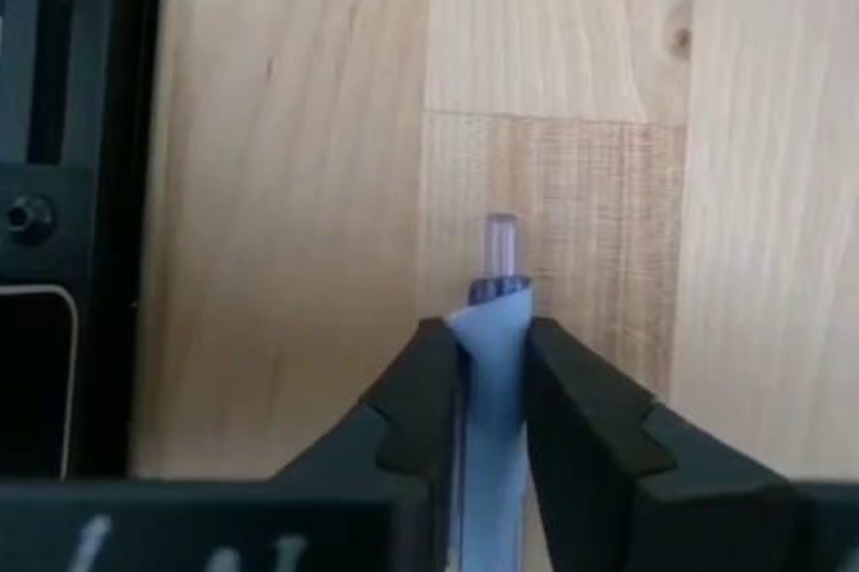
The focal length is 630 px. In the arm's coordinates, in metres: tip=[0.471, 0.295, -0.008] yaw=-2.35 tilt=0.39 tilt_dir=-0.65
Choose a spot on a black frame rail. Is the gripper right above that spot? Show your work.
Black frame rail: at (87, 126)
Going straight down, the gripper lands at: (498, 351)
Gap right in the image ~ -0.067 m
Gap up in the image ~ 0.036 m
Image right, in the arm's axes = (cos(yaw), sin(yaw)) = (cos(-2.35), sin(-2.35)) = (-0.703, -0.711)
Image up, in the arm's axes = (-sin(yaw), cos(yaw)) = (0.711, -0.703)
Move = gap right * image right + gap up * image up = -0.067 * (-0.703, -0.711) + 0.036 * (0.711, -0.703) = (0.073, 0.022) m
New position = tip + move = (0.471, 0.295) + (0.073, 0.022) = (0.544, 0.317) m
Length of the move = sqrt(0.073**2 + 0.022**2) = 0.076 m
Lined up (within 0.02 m)? 0.076 >= 0.02, so no
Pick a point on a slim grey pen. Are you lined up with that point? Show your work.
Slim grey pen: at (491, 331)
Going straight down, the gripper lands at: (498, 351)
Gap right in the image ~ -0.001 m
Gap up in the image ~ 0.004 m
Image right, in the arm's axes = (cos(yaw), sin(yaw)) = (cos(-2.35), sin(-2.35)) = (-0.703, -0.711)
Image up, in the arm's axes = (-sin(yaw), cos(yaw)) = (0.711, -0.703)
Move = gap right * image right + gap up * image up = -0.001 * (-0.703, -0.711) + 0.004 * (0.711, -0.703) = (0.004, -0.002) m
New position = tip + move = (0.471, 0.295) + (0.004, -0.002) = (0.475, 0.293) m
Length of the move = sqrt(0.004**2 + (-0.002)**2) = 0.004 m
Lined up (within 0.02 m)? 0.004 < 0.02, so yes
